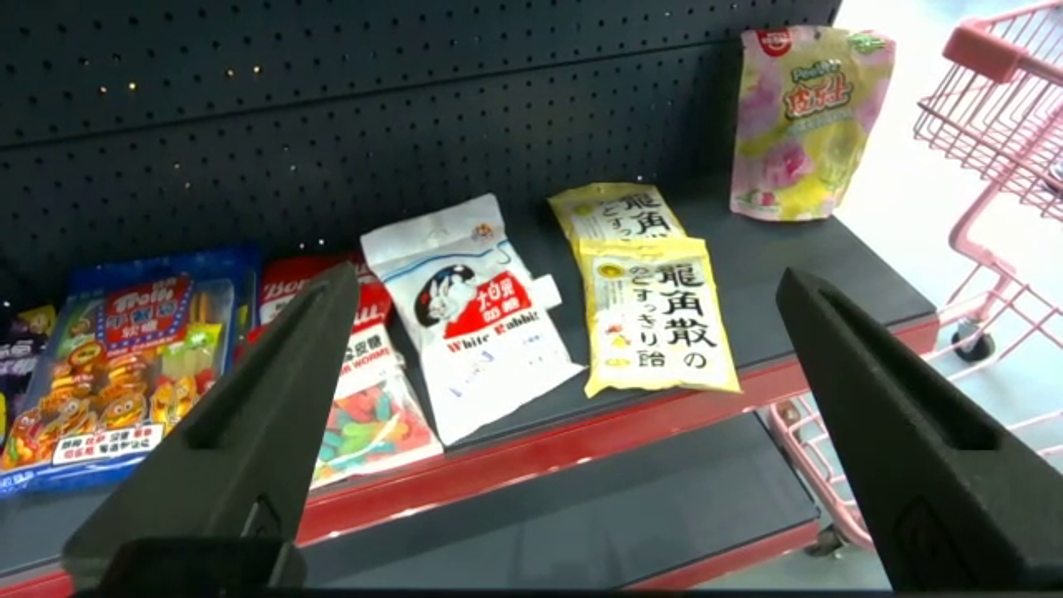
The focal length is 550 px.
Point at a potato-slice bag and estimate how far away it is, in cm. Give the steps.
Position in the image: (607, 210)
Endpoints: (559, 221), (668, 206)
Apparent size = sqrt((668 - 559)^2 + (221 - 206)^2) = 110 px
Real size: about 12.6 cm
Depth = focal length * real size / apparent size = 550 * 12.6 / 110 = 63.0 cm
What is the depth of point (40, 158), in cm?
46.4
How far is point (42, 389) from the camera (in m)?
0.45
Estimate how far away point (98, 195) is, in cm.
49.7
